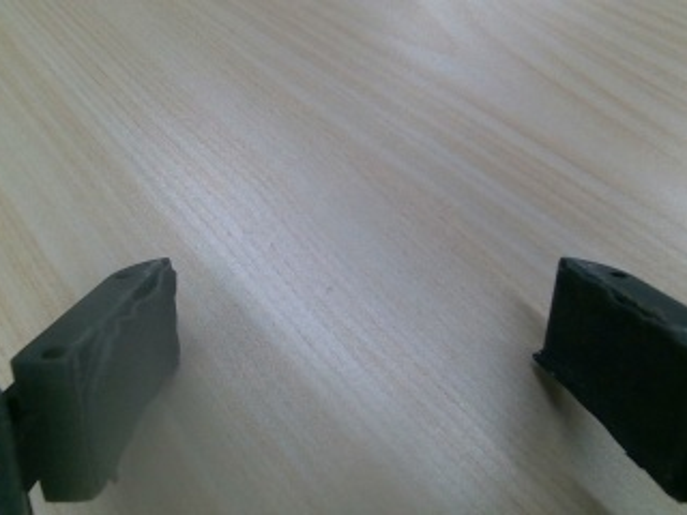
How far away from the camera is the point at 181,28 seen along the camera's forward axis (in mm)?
154

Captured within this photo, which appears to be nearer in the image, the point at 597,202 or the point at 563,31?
the point at 597,202

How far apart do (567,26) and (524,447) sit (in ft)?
0.453

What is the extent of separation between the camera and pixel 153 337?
0.259 ft

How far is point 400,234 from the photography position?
0.389 ft

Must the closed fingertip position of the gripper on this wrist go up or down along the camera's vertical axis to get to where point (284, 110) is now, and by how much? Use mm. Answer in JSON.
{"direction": "up", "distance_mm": 50}

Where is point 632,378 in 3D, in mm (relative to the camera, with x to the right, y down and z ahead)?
(42, 18, 70)

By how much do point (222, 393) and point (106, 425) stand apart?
3.5 centimetres

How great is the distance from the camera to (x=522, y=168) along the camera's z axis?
0.130 metres

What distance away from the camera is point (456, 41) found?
0.507 feet

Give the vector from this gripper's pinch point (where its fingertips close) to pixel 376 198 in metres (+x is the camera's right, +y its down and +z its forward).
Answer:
(0.005, -0.022, 0.011)

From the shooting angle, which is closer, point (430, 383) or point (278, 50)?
point (430, 383)

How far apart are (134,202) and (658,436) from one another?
0.119 meters

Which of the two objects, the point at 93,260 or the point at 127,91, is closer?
the point at 93,260

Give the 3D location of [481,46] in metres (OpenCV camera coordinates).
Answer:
(0.045, -0.069, 0.154)

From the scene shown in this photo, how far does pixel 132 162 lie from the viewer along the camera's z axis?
0.127m

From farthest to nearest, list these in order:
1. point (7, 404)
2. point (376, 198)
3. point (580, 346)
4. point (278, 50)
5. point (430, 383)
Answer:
point (278, 50) > point (376, 198) > point (430, 383) > point (580, 346) > point (7, 404)

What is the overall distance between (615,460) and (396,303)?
5.3cm

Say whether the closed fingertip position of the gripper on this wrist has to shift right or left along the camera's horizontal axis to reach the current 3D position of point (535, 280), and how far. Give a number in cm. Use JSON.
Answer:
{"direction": "right", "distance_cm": 4.2}

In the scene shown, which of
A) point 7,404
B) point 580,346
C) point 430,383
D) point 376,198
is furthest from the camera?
point 376,198

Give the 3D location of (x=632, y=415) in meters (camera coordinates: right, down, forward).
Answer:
(0.043, 0.023, 0.071)

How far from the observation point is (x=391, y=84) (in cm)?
14.4

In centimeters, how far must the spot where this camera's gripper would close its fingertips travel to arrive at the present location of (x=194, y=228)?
4.4

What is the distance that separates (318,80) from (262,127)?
2.5cm

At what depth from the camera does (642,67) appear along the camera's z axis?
151 mm

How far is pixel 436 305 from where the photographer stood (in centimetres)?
11.0

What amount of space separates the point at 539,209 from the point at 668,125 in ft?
0.174
